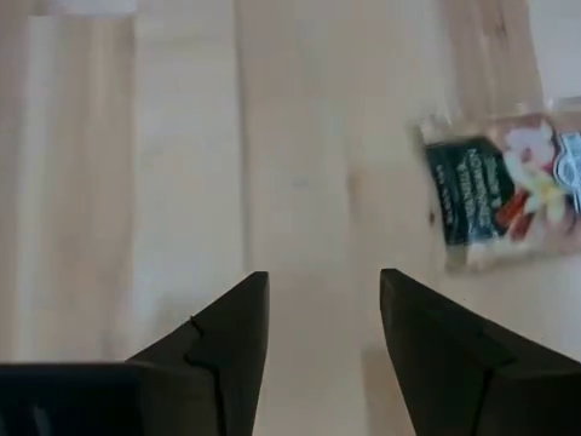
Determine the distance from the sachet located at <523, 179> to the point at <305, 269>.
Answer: Approx. 9cm
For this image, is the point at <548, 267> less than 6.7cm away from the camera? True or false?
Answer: False
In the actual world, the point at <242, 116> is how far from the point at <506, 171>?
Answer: Approx. 11cm
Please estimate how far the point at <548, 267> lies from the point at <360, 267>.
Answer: Approx. 8cm
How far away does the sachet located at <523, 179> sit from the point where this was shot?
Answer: Approx. 16cm
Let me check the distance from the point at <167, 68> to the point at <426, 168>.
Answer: Approx. 12cm
